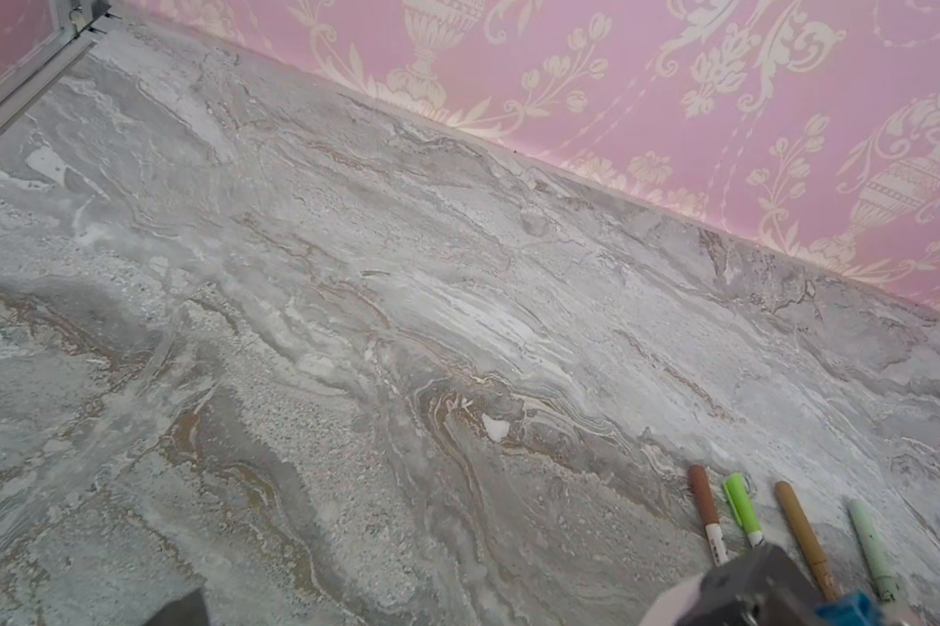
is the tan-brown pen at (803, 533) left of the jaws No
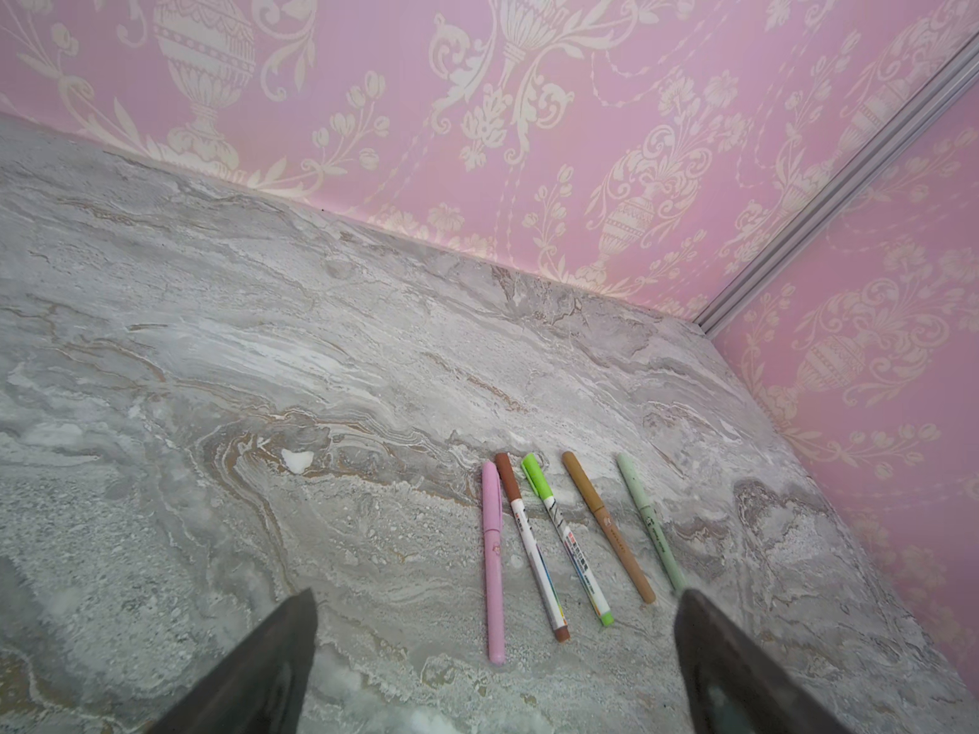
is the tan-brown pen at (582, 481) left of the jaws No
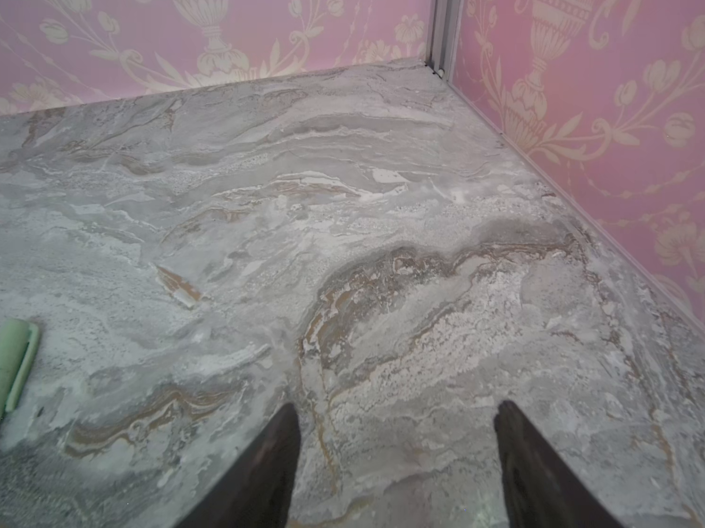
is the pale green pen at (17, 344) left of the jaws Yes
